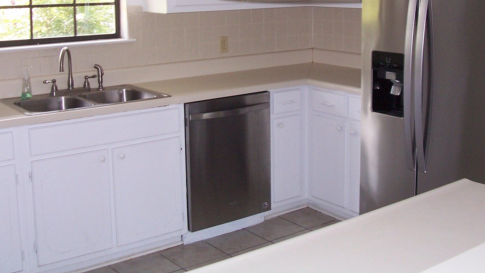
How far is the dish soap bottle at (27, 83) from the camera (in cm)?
368.3
